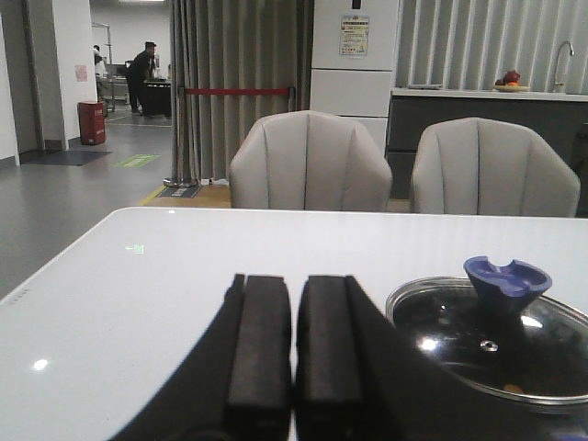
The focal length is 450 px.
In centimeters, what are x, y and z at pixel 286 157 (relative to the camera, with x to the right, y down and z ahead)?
(-2.7, -13.2, 139.7)

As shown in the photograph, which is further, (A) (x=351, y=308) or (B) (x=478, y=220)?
(B) (x=478, y=220)

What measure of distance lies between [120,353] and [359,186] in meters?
0.986

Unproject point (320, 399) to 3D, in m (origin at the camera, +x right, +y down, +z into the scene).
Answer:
(0.004, 0.034, 0.077)

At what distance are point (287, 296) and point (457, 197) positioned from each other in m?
1.369

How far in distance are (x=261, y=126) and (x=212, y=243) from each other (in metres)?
0.698

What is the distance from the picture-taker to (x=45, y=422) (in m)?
0.366

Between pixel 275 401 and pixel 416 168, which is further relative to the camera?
pixel 416 168

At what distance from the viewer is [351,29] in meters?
3.050

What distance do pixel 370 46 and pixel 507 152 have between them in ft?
6.282

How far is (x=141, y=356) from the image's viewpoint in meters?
0.454

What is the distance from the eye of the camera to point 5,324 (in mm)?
495

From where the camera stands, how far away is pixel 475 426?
63mm

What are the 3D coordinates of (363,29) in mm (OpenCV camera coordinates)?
(460, -1144, 3041)

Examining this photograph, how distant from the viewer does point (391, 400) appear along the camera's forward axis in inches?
2.65

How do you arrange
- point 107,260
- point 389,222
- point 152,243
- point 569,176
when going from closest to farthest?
point 107,260 → point 152,243 → point 389,222 → point 569,176

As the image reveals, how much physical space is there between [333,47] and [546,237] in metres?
2.524

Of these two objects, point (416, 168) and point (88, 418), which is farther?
point (416, 168)

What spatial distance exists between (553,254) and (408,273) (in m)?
0.277

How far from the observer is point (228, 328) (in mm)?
89

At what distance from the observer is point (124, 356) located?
0.452 m

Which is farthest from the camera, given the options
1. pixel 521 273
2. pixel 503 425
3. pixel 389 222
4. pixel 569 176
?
pixel 569 176

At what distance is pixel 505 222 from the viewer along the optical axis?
0.916 metres
